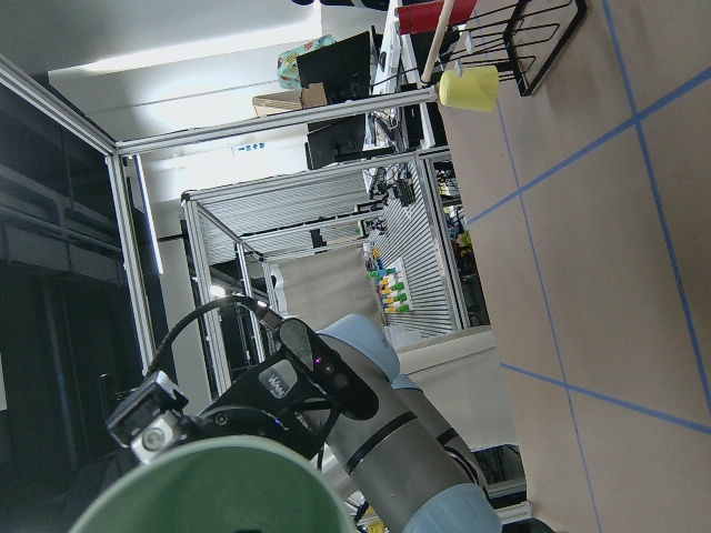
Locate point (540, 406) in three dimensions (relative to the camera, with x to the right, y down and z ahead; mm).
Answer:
(431, 333, 1196)

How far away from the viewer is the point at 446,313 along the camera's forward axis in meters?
2.167

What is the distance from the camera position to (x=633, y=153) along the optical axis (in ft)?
2.194

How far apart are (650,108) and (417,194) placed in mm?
1597

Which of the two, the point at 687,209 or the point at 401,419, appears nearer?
the point at 401,419

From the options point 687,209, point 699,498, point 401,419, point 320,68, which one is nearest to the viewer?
point 401,419

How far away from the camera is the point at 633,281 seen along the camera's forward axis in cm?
73.1

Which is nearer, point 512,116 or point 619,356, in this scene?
point 619,356

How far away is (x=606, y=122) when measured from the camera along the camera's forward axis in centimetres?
71.4

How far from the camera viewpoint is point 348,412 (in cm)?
36.2

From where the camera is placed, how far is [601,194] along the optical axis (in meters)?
0.762

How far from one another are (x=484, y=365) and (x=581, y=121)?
4.121 ft

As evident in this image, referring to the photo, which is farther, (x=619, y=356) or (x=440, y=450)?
(x=619, y=356)

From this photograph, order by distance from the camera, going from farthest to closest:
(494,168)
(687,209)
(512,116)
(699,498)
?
1. (494,168)
2. (512,116)
3. (699,498)
4. (687,209)

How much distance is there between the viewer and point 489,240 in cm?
130.7

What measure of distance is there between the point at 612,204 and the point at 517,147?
0.318m

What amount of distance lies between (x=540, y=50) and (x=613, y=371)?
1.773ft

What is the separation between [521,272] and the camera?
113.8cm

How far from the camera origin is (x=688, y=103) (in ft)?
1.829

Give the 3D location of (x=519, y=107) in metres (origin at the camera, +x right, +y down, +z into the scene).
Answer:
(0.309, -0.298, 0.969)

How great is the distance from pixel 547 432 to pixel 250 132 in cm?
109.4

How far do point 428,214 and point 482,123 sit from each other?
95.9 centimetres

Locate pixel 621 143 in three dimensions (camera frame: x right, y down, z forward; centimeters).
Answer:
(35.7, -16.2, 68.7)
